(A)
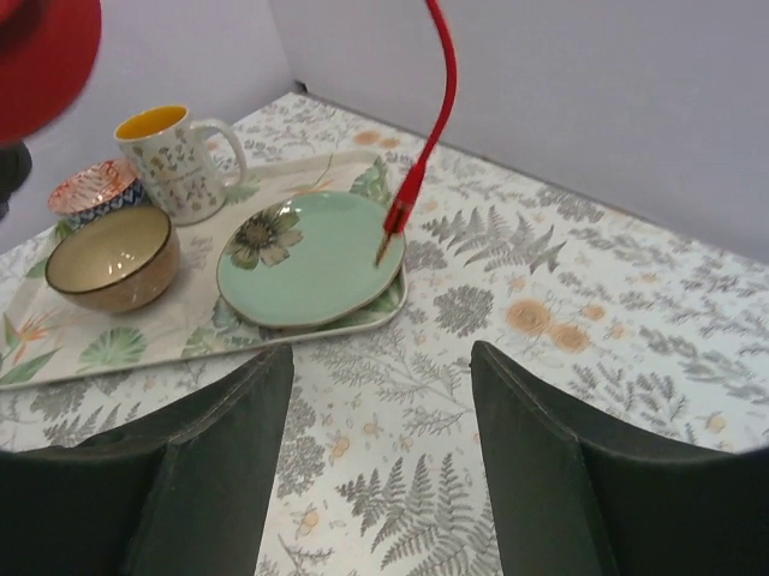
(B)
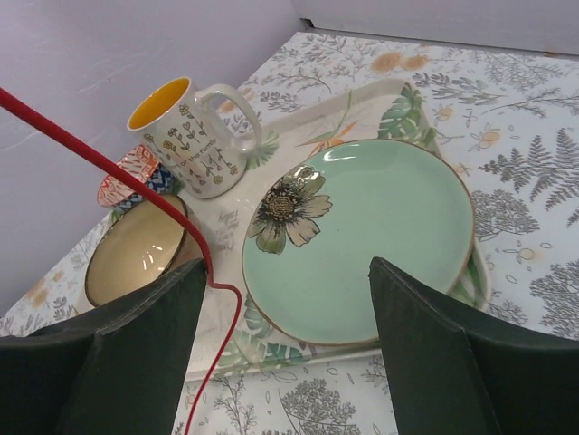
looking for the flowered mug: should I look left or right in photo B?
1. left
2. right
1.
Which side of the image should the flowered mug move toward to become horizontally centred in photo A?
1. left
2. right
2.
